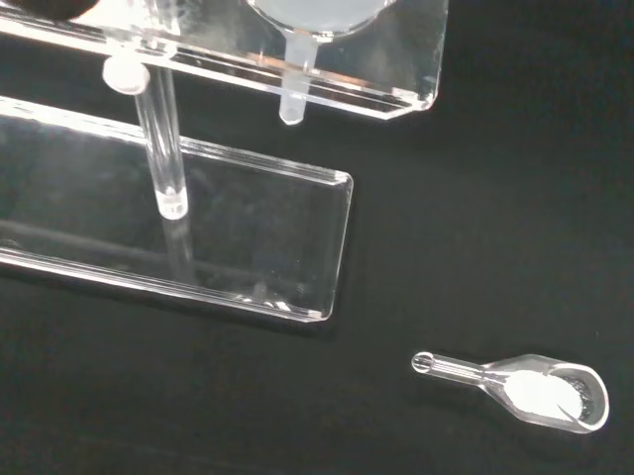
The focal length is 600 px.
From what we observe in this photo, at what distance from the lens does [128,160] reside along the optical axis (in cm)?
35.9

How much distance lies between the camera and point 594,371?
34.8cm

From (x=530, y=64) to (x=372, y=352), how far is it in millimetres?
249

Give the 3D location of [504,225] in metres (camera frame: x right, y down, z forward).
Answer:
(0.116, -0.008, 0.380)

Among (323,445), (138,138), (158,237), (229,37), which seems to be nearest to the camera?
(229,37)

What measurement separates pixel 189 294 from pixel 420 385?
135 mm

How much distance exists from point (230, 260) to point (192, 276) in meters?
0.023

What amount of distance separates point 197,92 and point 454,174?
0.173 m

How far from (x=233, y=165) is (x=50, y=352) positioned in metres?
0.145

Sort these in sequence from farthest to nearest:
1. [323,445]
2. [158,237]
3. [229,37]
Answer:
[158,237] > [323,445] > [229,37]

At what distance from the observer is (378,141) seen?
393 mm

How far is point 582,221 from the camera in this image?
390mm

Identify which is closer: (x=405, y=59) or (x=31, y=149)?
(x=405, y=59)

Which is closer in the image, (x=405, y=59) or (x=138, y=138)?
(x=405, y=59)

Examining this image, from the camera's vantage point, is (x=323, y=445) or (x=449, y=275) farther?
(x=449, y=275)

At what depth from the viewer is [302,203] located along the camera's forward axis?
36.4cm

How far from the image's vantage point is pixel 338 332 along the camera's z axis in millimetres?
335

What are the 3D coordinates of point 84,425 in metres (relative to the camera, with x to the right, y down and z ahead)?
(-0.114, 0.091, 0.297)

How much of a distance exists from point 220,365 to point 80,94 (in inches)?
7.47

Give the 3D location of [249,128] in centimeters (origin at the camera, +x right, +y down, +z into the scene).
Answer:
(-4.5, -7.0, 38.3)

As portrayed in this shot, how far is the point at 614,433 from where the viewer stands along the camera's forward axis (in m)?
0.335

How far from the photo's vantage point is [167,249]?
0.339 meters

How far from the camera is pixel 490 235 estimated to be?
37.6 centimetres
